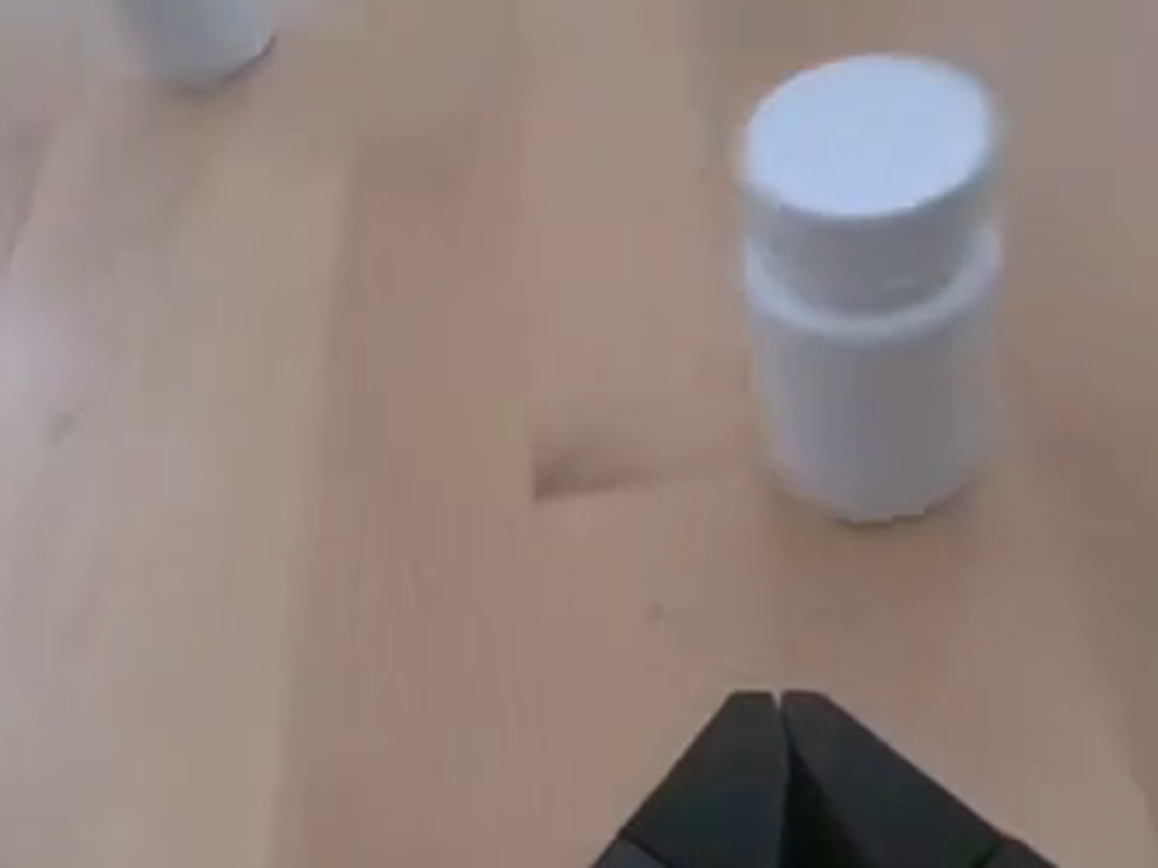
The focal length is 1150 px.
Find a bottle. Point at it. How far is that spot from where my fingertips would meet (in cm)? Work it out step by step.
Where the fingertips would meet: pixel (777, 779), depth ≈ 10.9 cm
Bottle: pixel (865, 169), depth ≈ 16.0 cm
Forward = object depth - fingertip depth = 16.0 - 10.9 = 5.1 cm
Right of the fingertips ≈ 1.8 cm
Down from the fingertips ≈ -7.7 cm
Straight-line distance = √(forward² + right² + down²) = √(5.1² + 1.8² + (-7.7)²) = 9.4 cm
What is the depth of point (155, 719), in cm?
21.4
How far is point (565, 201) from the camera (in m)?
0.278
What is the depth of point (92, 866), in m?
0.200
